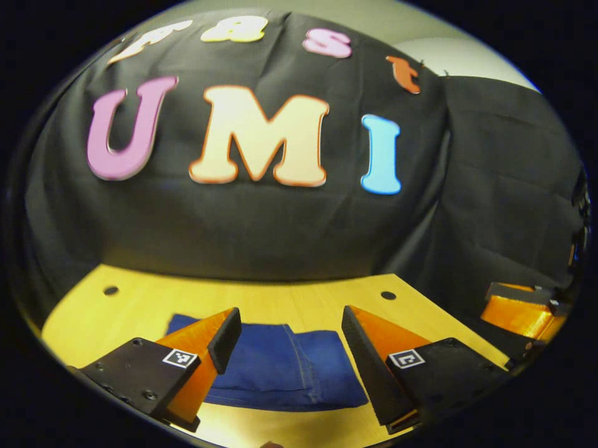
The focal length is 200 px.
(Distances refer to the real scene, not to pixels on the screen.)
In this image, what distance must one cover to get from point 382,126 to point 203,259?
69.3 cm

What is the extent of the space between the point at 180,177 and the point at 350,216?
18.48 inches

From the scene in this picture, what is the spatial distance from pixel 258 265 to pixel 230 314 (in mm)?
444

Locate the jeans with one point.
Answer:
(282, 367)

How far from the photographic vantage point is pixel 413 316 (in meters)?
0.469

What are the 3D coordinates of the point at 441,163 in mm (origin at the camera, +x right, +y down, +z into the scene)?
(578, -279, 623)

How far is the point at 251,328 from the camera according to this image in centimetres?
39.2

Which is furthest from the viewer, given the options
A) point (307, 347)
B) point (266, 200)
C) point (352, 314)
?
point (266, 200)

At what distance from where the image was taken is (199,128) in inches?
14.68

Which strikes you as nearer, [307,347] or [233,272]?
[307,347]

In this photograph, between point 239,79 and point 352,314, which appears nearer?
point 352,314

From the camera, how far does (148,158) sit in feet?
1.153

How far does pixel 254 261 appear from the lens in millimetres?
544

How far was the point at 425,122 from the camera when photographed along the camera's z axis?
548 mm

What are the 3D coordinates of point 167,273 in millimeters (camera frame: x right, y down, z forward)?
(-406, 173, 504)

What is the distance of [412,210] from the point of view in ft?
2.091

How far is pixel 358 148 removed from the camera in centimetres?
50.6

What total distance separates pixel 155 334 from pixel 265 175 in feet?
1.648

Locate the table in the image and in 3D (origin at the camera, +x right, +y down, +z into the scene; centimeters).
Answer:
(132, 304), at (-43.6, 23.9, 34.5)
